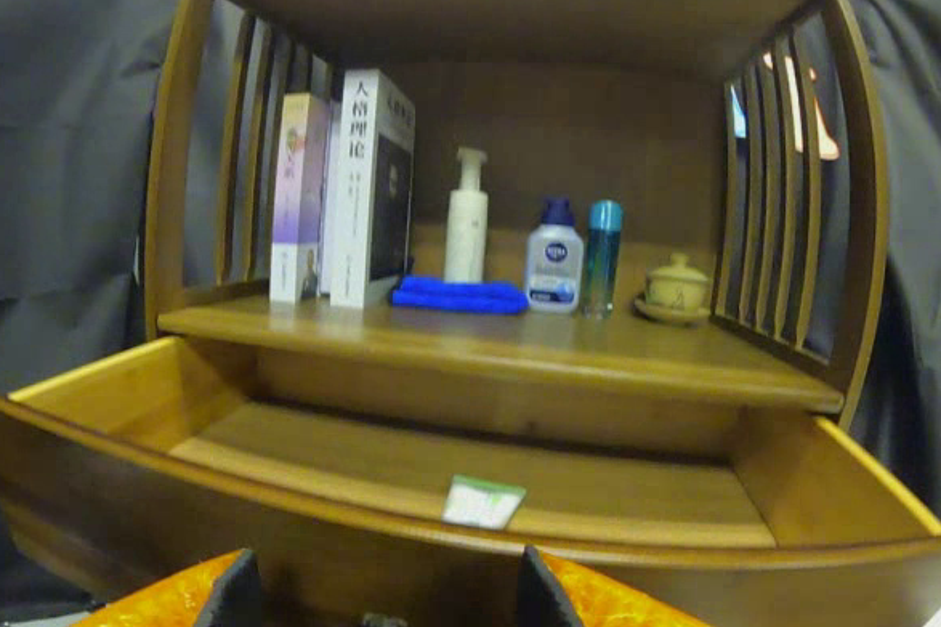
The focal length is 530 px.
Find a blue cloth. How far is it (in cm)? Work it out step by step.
Location: (422, 294)
Edge pixels: (395, 291), (526, 299)
Apparent size = sqrt((526 - 395)**2 + (299 - 291)**2) = 131 px
Physical size ~ 13.4 cm
Distance = focal length * physical size / apparent size = 530 * 13.4 / 131 = 54.2 cm
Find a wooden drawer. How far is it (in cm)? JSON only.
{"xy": [193, 414], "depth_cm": 44.0}
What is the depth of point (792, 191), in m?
0.374
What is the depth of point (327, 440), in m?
0.458
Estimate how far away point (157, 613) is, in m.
0.102
